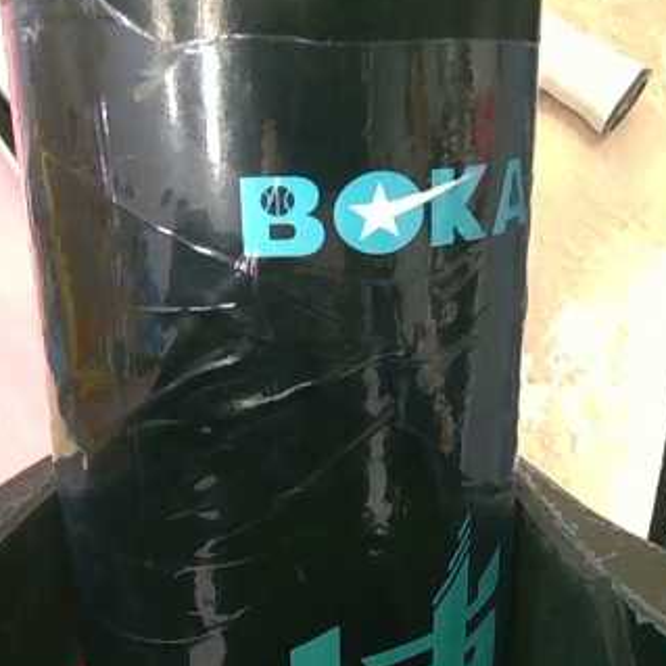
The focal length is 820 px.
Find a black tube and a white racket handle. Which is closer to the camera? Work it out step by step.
Black tube: at (274, 17), depth ≈ 7.4 cm
White racket handle: at (585, 74), depth ≈ 32.6 cm
Depths: 7.4 < 32.6
Closer: black tube
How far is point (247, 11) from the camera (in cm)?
7.4
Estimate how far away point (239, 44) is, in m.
0.07
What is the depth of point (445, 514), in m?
0.09
